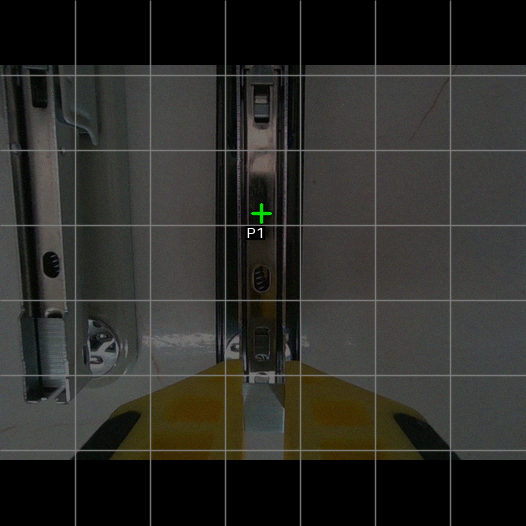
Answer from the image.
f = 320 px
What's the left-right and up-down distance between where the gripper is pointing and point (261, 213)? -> 0.1 inches left; 1.6 inches up
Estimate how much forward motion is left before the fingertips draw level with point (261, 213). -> about 1.0 inches
